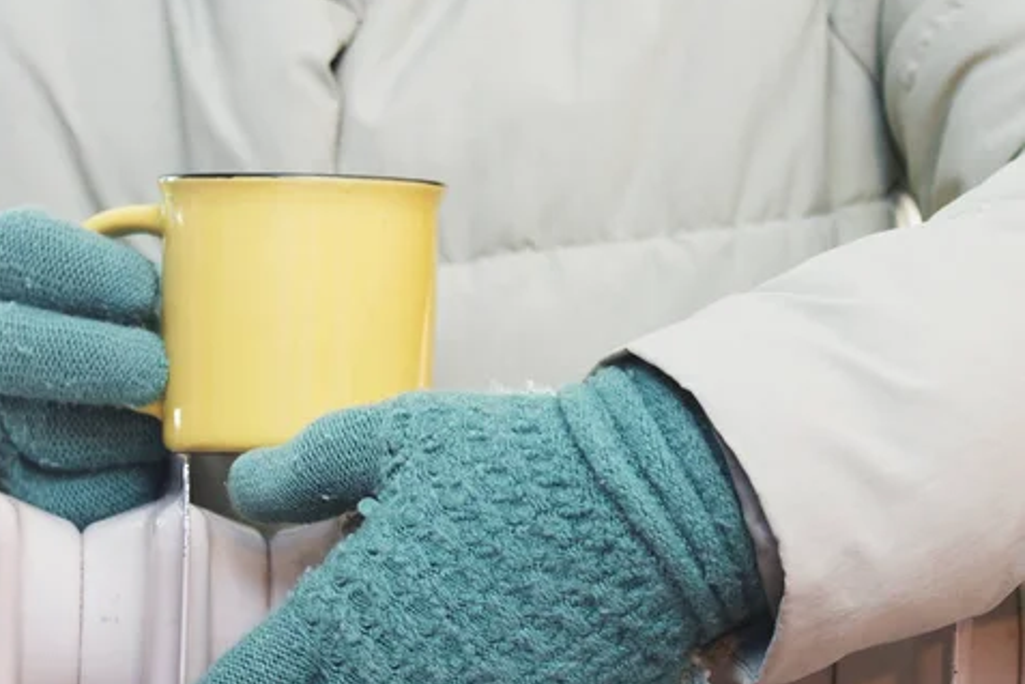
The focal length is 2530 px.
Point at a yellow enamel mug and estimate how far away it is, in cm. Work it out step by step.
Position in the image: (284, 300)
Endpoints: (168, 351), (435, 231)
Apparent span = sqrt((435 - 168)**2 + (351 - 231)**2) = 293 px
Physical span ~ 8.8 cm
Depth = focal length * physical span / apparent span = 2530 * 8.8 / 293 = 76.0 cm
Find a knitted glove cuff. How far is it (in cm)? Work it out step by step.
Position in the image: (671, 491)
Endpoints: (602, 368), (746, 622)
Apparent span = sqrt((746 - 602)**2 + (622 - 368)**2) = 292 px
Physical span ~ 8.2 cm
Depth = focal length * physical span / apparent span = 2530 * 8.2 / 292 = 71.0 cm
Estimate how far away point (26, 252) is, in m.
0.772
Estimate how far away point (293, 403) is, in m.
0.764
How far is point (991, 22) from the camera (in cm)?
88.8
